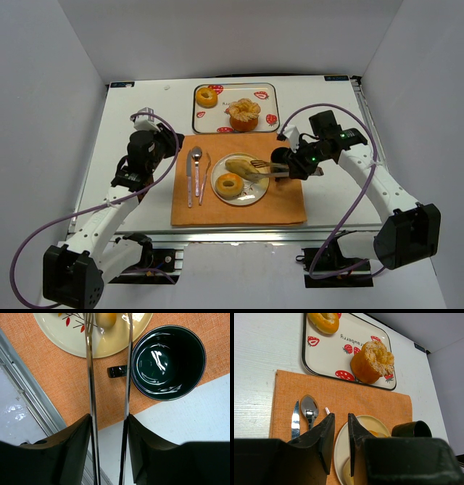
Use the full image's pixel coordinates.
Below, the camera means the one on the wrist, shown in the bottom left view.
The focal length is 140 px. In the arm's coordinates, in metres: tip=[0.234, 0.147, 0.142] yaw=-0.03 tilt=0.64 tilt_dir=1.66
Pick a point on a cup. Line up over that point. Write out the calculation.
Cup: pixel (168, 359)
Where the gripper would land: (117, 393)
Gap right in the image ≈ 0.084 m
Gap up in the image ≈ 0.063 m
Image right, in the arm's axes = (cos(yaw), sin(yaw)) = (cos(-0.03), sin(-0.03)) = (1.000, -0.030)
Image up, in the arm's axes = (-sin(yaw), cos(yaw)) = (0.030, 1.000)
Move = gap right × image right + gap up × image up = 0.084 × (1.000, -0.030) + 0.063 × (0.030, 1.000) = (0.086, 0.060) m
New position = tip + move = (0.234, 0.147) + (0.086, 0.060) = (0.320, 0.207) m
Length of the move = √(0.086² + 0.060²) = 0.105 m
Lined up to begin with (within 0.02 m)? 0.105 ≥ 0.02, so no
